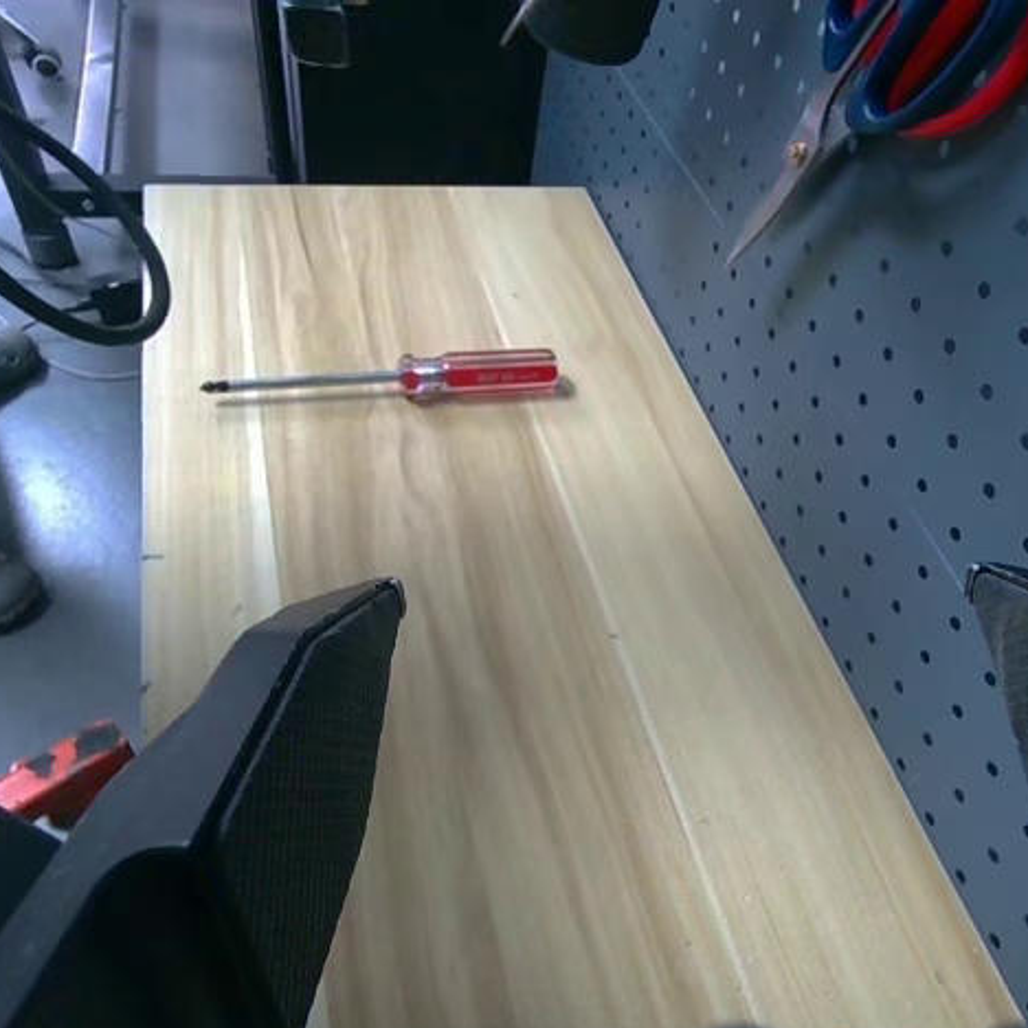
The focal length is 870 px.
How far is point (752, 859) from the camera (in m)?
0.333
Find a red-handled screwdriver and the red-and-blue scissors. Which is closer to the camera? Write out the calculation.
Red-handled screwdriver: pixel (521, 372), depth ≈ 46.7 cm
Red-and-blue scissors: pixel (908, 60), depth ≈ 27.3 cm
Depths: 27.3 < 46.7
Answer: red-and-blue scissors
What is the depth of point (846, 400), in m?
0.361
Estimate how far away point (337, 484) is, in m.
0.411
